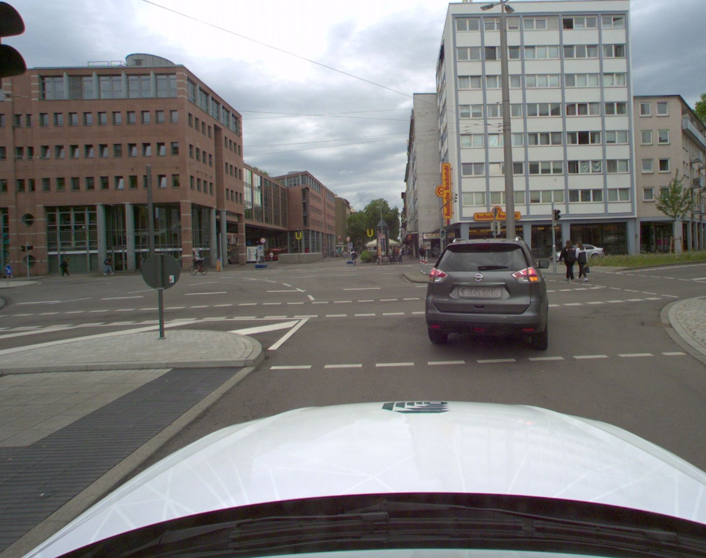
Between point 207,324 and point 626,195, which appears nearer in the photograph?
point 207,324

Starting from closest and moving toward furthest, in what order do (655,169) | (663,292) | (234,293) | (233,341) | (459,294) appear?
1. (459,294)
2. (233,341)
3. (663,292)
4. (234,293)
5. (655,169)

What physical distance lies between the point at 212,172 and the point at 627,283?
44165 mm

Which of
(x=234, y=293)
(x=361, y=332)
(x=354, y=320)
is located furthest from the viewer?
(x=234, y=293)

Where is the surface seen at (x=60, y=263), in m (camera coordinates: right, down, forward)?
(-28.47, -1.73, 44.39)

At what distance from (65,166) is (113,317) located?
132 feet

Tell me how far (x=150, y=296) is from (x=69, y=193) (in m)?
33.8

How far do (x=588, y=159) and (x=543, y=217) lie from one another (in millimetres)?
7163

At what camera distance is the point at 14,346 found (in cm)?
801

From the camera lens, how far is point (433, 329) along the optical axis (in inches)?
222

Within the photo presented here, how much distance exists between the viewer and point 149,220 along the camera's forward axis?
133 ft

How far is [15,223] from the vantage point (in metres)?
44.1

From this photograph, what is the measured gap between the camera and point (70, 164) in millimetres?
42851

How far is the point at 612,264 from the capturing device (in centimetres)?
2120

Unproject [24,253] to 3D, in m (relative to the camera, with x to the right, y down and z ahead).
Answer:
(-28.94, -2.45, 40.43)

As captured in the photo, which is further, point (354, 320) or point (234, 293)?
point (234, 293)

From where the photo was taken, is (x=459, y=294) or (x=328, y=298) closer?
(x=459, y=294)

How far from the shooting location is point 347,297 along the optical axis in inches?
522

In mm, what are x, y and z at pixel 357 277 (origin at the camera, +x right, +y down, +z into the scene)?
(459, -119, 24213)

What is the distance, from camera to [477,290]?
5.37 metres

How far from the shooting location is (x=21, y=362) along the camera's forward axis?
6.19m

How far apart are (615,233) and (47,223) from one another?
64.4 meters

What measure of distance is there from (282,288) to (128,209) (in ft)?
105
